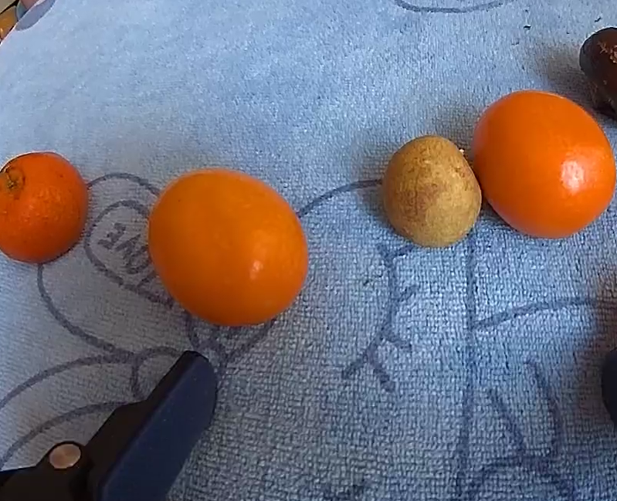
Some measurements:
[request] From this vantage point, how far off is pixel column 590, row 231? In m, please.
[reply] about 0.115 m
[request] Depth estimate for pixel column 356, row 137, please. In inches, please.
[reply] about 5.9 in
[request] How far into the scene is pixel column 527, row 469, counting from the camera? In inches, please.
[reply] about 3.5 in
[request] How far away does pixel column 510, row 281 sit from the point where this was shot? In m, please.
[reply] about 0.114 m
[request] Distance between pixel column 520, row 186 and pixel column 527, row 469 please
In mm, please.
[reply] about 67 mm
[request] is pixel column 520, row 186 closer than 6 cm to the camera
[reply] no
